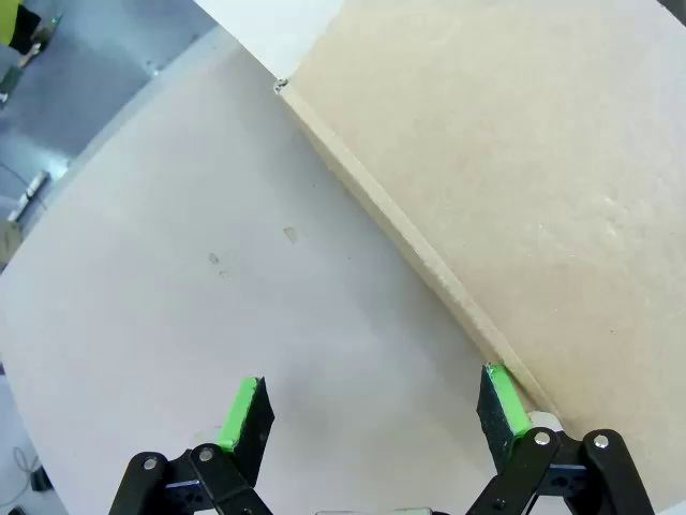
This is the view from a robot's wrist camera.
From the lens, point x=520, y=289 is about 121mm away.
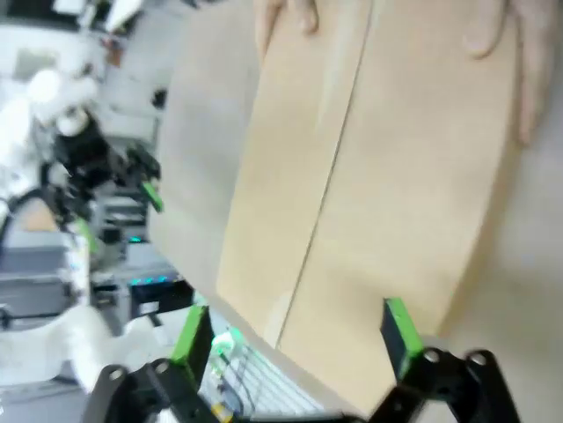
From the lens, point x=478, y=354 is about 90mm away.
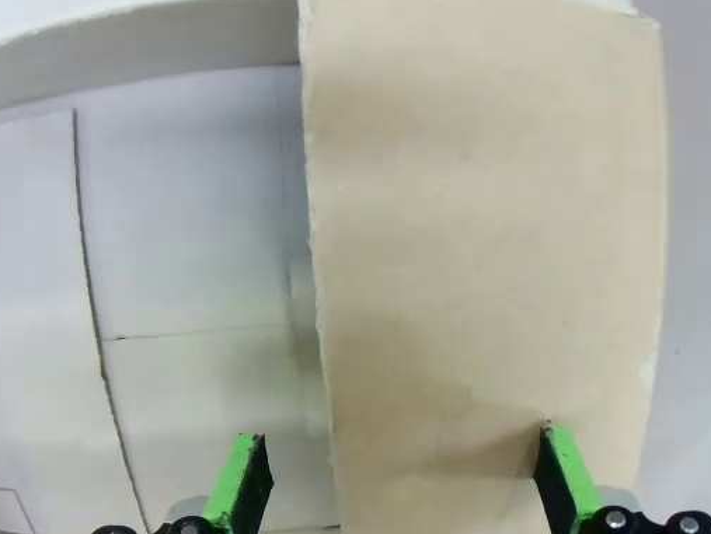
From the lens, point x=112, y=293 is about 200mm away.
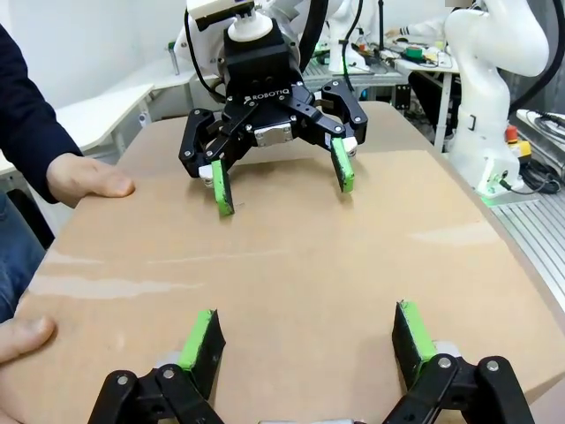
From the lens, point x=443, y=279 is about 162mm away.
